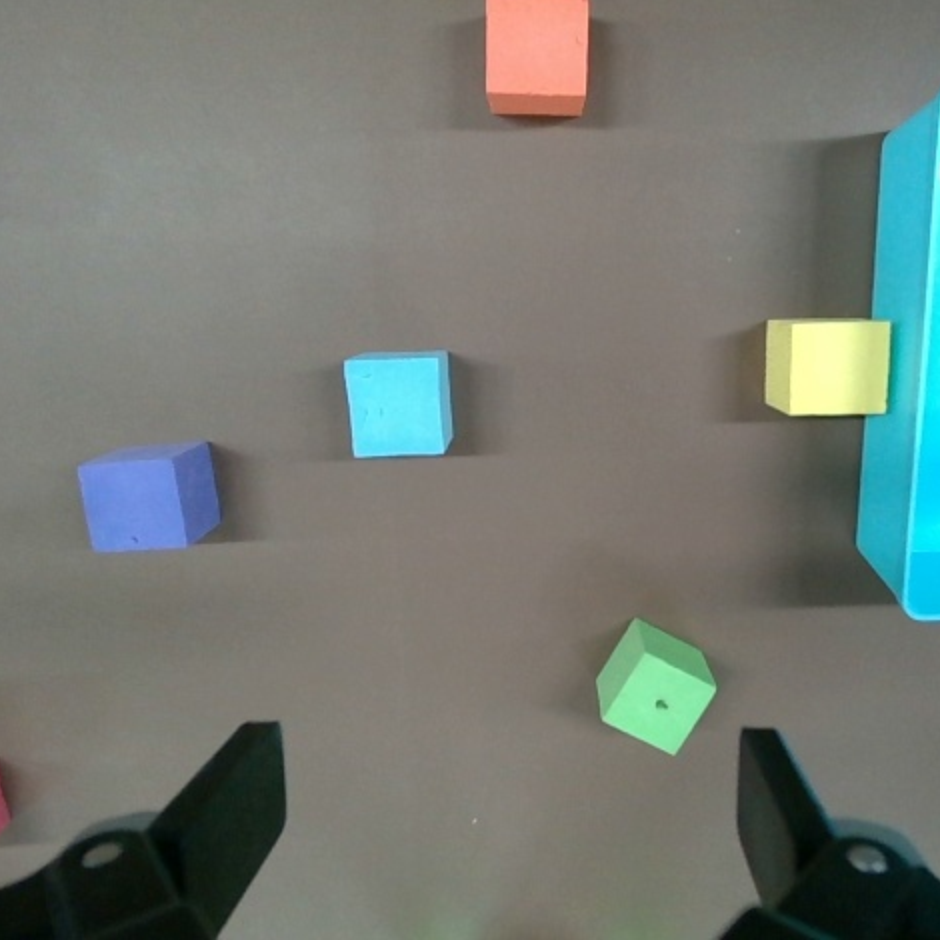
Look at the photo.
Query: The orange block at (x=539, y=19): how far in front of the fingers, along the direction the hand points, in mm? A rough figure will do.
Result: 312 mm
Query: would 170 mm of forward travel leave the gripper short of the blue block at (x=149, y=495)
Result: yes
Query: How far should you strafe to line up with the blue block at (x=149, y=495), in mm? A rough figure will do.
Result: 259 mm to the left
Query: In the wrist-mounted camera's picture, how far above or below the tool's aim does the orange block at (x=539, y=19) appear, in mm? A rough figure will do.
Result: 280 mm up
